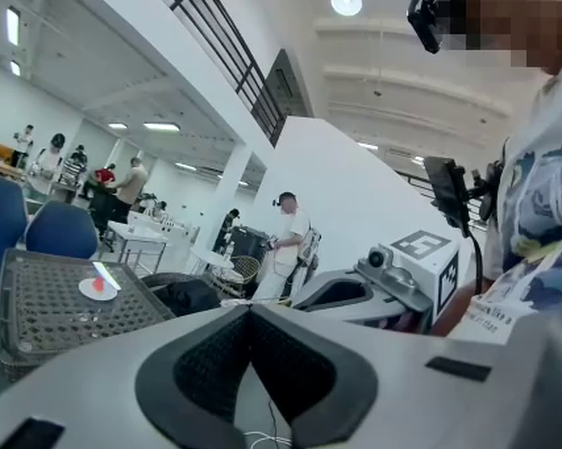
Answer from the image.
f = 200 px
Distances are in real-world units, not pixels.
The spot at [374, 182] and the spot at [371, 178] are eight centimetres apart.
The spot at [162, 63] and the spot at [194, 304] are two hundred thirty centimetres apart.
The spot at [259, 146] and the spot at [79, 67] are three hundred seventy-three centimetres apart.
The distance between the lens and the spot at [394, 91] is four hundred eighty centimetres.
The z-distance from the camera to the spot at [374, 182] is three hundred thirty-eight centimetres.
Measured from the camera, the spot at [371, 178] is three hundred forty centimetres away.
